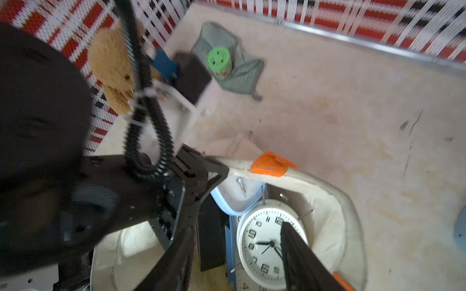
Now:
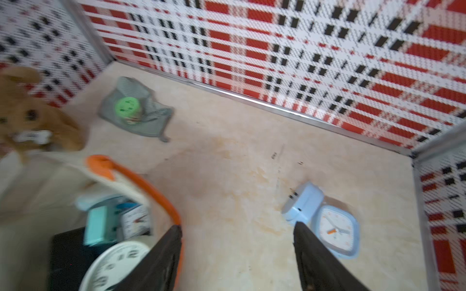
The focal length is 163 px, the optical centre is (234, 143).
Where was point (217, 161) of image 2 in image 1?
[321, 127]
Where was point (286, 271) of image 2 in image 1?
[411, 265]
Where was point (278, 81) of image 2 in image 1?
[433, 10]
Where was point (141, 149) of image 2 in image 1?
[233, 107]
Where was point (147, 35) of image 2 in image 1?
out of view
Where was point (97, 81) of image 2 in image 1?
[179, 29]
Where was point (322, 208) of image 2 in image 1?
out of view
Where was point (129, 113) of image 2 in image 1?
[222, 66]
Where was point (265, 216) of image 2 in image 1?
[386, 200]
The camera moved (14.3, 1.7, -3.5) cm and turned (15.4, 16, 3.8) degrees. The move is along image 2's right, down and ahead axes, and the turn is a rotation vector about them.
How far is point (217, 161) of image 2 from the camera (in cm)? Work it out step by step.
In image 1: (321, 127)
Lens distortion: small
Corrected for the turn = (321, 127) rotated by (-15.4, -16, -3.8) degrees = (269, 167)
Shift in x = 269 - 217 = 52 px
Pixels from centre = 269 - 234 = 35 px
Depth = (focal length · move right - pixels from centre · move ahead) / shift = (163 · 14.3 - 35 · (-3.5)) / 52 = (2330.9 - (-122.5)) / 52 = 2453.4 / 52 = 47.2 cm
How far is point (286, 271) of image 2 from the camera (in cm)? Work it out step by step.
In image 1: (411, 265)
Lens distortion: small, but non-square pixels can throw off triangulation
Depth by eye ≈ 34.9 cm
